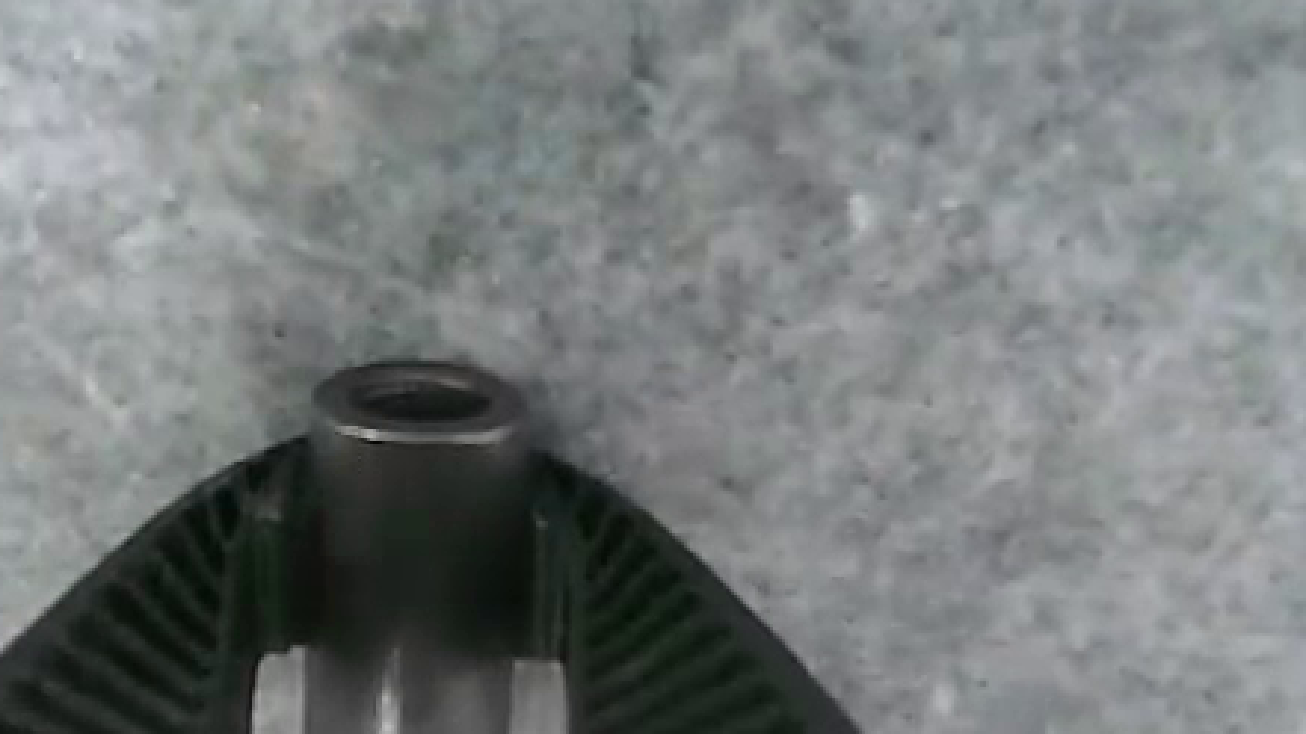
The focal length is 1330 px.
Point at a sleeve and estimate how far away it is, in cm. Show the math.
Position in the image: (413, 599)
Edge pixels: (313, 587), (535, 591)
Apparent size = sqrt((535 - 313)^2 + (591 - 587)^2) = 222 px
Physical size: about 1.9 cm
Depth = focal length * physical size / apparent size = 1330 * 1.9 / 222 = 11.4 cm
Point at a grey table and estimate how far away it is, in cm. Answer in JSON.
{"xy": [952, 7], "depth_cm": 10.8}
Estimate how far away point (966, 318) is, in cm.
11.6
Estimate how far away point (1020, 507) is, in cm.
12.2
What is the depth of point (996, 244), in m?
0.114
